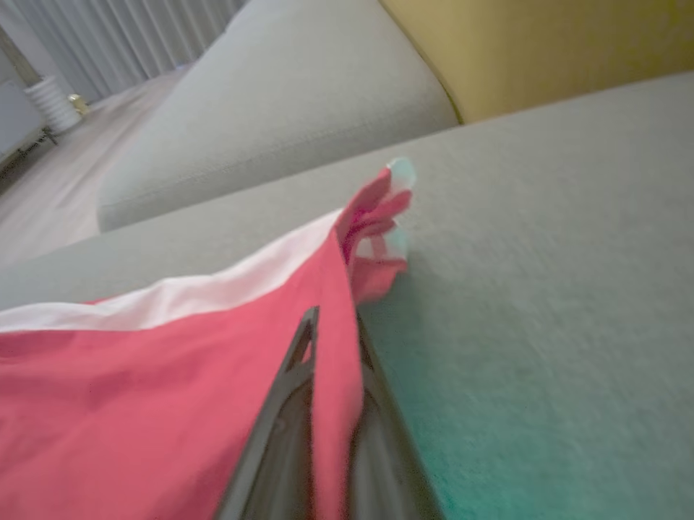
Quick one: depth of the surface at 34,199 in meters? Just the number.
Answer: 1.78
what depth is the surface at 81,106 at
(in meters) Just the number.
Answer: 3.00
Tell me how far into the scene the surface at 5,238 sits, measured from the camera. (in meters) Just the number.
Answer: 1.52
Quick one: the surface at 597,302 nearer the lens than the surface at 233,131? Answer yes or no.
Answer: Yes.
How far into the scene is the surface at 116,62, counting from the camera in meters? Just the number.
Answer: 3.17
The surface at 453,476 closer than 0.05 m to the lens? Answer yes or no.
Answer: No.
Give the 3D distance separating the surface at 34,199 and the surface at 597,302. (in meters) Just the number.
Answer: 2.42
